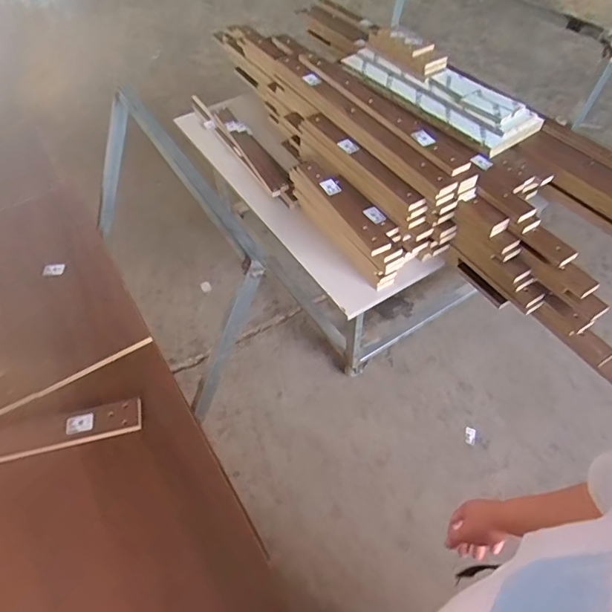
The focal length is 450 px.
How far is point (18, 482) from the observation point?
1.052m

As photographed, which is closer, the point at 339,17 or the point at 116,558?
the point at 116,558

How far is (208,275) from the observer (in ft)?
6.973

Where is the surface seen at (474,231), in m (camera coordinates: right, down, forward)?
(0.435, -0.192, 1.169)

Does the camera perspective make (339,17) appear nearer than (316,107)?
No

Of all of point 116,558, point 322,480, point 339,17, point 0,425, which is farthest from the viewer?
point 339,17

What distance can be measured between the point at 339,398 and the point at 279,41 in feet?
4.160

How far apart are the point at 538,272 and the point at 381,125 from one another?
0.573 metres

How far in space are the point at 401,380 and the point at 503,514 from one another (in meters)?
1.118

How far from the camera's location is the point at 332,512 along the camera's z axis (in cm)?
151.0

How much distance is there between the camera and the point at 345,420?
1.664 m

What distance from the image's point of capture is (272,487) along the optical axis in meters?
1.528

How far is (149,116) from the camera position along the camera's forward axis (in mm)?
1308

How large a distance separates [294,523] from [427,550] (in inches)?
16.81

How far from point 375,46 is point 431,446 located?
141.2 centimetres

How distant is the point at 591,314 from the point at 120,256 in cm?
179.4

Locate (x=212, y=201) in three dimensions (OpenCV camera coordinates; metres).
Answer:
(-0.229, -0.257, 1.119)

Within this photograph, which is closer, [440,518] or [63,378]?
[63,378]

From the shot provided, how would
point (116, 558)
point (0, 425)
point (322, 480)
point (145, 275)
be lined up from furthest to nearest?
point (145, 275), point (322, 480), point (0, 425), point (116, 558)

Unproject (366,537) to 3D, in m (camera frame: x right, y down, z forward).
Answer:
(0.196, 0.748, 1.468)

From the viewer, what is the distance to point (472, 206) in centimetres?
115.3

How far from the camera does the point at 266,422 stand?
165.4 centimetres

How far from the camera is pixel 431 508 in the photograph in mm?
1504
